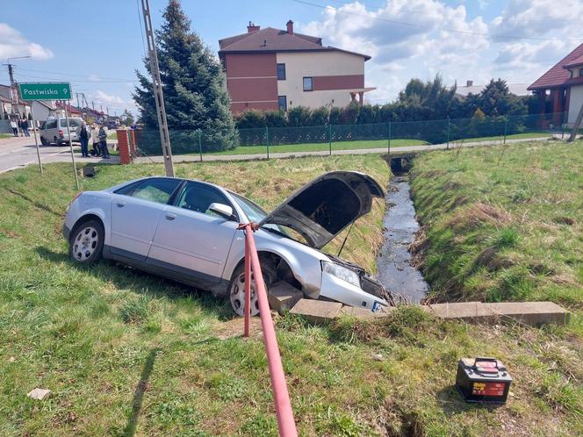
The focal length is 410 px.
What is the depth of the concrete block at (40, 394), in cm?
275.3
